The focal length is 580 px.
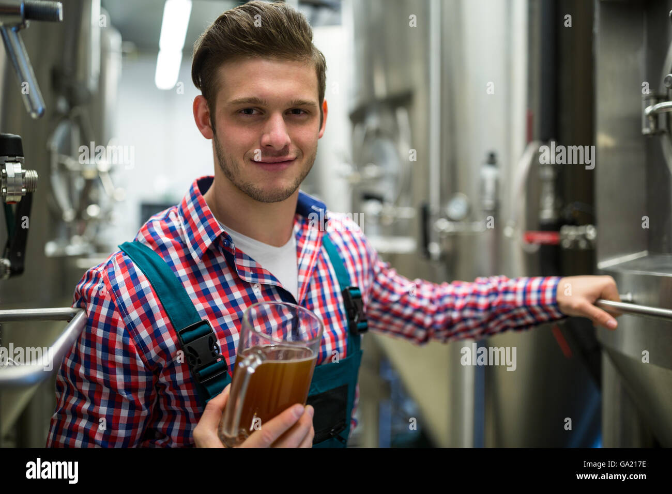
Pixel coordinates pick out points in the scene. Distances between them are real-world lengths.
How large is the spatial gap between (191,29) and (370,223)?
1.79 meters

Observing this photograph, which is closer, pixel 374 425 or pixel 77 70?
pixel 77 70

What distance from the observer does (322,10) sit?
13.5ft

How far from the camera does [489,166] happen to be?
2102mm

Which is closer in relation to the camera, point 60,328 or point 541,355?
point 60,328

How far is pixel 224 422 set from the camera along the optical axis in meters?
0.73

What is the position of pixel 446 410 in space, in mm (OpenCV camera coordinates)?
(454, 671, 2369)

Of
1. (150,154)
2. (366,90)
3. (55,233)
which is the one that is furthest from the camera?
(150,154)

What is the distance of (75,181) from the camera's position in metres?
2.14

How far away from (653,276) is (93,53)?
2.10 metres

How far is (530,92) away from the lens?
6.61 feet

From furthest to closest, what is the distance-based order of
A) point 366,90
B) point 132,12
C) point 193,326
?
point 132,12
point 366,90
point 193,326

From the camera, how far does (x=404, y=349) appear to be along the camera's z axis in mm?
2869

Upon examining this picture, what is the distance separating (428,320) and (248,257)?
496 mm

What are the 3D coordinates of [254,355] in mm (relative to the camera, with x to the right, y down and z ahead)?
(-98, 131, 691)

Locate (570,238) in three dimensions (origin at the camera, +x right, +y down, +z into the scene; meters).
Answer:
(0.76, -0.03, 1.87)

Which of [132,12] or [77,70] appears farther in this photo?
[132,12]

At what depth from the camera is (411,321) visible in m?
1.29

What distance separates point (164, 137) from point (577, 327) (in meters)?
6.46

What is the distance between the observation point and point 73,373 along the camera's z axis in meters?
0.88

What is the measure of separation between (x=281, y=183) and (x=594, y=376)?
1.54 m

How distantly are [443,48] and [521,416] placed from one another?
146 cm

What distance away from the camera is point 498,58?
210 cm
